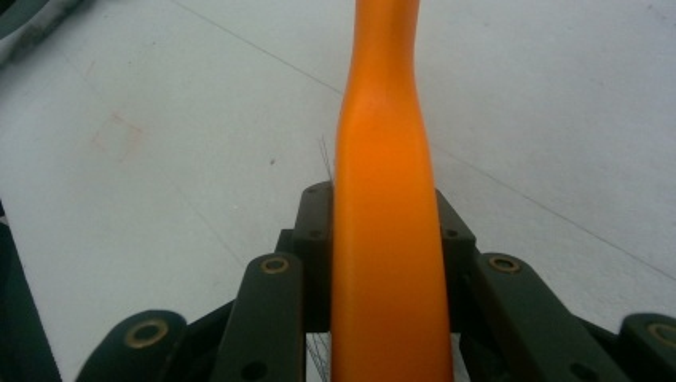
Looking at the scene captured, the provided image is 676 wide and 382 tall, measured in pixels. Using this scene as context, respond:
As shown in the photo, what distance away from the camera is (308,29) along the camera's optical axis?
0.195 m

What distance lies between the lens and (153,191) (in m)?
0.197

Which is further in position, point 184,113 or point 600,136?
point 184,113

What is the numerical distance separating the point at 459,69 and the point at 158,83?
193 millimetres

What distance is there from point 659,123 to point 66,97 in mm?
363

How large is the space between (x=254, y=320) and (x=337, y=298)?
0.020 metres

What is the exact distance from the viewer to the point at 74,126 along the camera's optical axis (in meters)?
0.253

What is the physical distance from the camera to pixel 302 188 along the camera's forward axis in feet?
0.525

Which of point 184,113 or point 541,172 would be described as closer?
point 541,172

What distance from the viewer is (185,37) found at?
9.43 inches

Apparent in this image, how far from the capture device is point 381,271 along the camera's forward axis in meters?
0.072

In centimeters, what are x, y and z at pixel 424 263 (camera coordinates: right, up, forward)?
(1.8, -1.5, 7.2)

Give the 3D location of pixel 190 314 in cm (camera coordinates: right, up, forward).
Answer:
(-6.8, -5.7, 15.9)

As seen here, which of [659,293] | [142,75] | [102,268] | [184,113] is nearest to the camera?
[659,293]

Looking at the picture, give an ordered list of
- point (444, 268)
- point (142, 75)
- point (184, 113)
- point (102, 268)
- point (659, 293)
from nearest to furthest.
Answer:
point (444, 268), point (659, 293), point (102, 268), point (184, 113), point (142, 75)

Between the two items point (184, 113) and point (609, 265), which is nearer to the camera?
point (609, 265)

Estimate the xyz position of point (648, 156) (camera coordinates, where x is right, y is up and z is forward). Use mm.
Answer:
(103, 11, 114)

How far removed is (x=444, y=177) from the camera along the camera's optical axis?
0.137 meters

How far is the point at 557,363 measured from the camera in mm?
47

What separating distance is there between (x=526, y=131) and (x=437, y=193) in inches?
2.33

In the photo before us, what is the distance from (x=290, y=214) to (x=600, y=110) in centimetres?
12.7

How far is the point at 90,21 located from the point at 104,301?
259 millimetres

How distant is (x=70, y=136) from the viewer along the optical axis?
0.251 metres
